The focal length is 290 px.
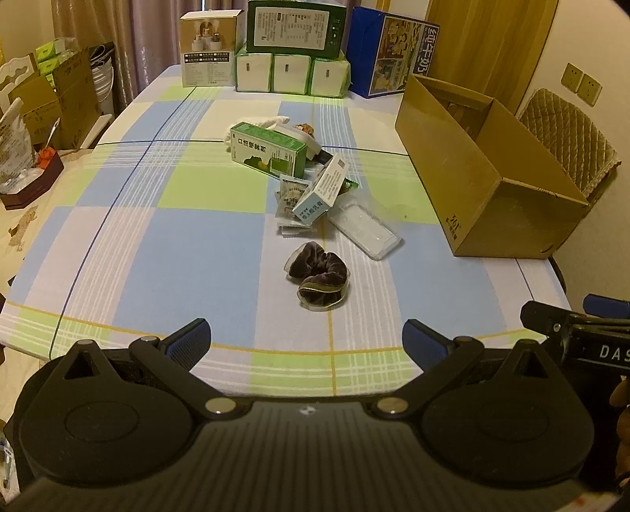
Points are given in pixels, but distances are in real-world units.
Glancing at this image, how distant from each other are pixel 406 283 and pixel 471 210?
0.12 meters

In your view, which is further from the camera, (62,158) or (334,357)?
(62,158)

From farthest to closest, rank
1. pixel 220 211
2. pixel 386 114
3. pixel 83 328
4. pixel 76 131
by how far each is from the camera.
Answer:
pixel 76 131, pixel 386 114, pixel 220 211, pixel 83 328

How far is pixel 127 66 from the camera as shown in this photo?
3.891 feet

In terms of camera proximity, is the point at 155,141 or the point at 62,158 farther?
the point at 62,158

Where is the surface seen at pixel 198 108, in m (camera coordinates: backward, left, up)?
(-0.529, 0.225, 0.292)

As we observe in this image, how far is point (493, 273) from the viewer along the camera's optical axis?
0.34 meters

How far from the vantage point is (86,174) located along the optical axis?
378 mm

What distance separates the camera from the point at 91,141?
99.5 centimetres

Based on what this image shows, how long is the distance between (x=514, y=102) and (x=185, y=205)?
3.864ft

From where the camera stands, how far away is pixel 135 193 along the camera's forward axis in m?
0.36

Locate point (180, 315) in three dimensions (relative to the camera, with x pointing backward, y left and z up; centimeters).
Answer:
(-26.3, 12.4, -6.4)

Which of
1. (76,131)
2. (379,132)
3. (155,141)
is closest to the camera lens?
(155,141)

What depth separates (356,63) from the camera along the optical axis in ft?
1.95

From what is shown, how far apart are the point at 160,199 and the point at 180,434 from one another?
37.1 centimetres

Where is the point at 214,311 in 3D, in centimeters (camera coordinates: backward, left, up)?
(-27.1, 9.0, -6.0)

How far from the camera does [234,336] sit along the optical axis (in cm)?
25.8

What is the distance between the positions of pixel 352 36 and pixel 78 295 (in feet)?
2.38

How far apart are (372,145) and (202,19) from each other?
0.46 meters

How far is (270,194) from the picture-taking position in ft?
1.27

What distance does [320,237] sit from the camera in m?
0.35

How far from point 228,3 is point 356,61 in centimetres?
107.7

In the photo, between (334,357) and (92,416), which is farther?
(334,357)
